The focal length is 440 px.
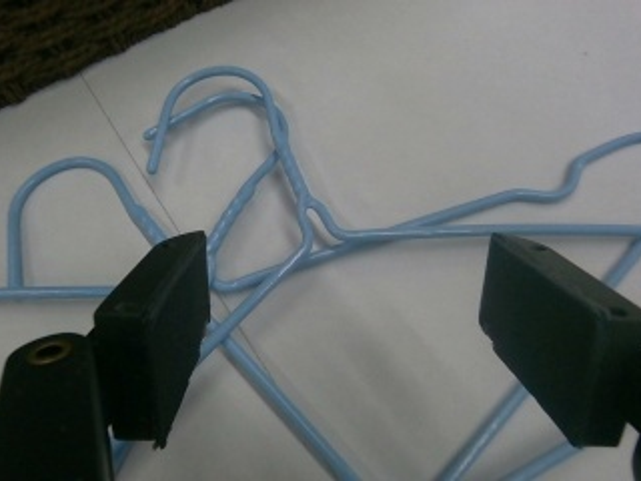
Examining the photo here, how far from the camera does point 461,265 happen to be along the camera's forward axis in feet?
0.574

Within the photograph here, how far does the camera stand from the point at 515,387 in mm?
157

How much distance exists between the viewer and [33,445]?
0.158 ft

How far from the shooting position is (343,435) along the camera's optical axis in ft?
0.487

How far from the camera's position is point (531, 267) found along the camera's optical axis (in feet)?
0.281

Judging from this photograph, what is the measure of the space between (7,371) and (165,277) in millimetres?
27

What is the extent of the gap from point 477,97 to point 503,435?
148mm

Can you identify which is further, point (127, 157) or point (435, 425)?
point (127, 157)

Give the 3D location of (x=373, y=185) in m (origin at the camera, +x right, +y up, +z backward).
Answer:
(0.023, 0.024, -0.189)

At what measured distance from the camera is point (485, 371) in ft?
0.520

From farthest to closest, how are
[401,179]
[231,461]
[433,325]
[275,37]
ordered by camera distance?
[275,37]
[401,179]
[433,325]
[231,461]

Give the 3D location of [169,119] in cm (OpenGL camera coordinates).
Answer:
(-7.0, 5.6, -19.8)

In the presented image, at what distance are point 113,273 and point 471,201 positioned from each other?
150 mm

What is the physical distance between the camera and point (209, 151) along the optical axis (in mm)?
194

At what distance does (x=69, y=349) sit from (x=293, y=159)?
139 mm

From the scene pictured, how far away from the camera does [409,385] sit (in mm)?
156

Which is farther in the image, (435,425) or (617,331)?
(435,425)
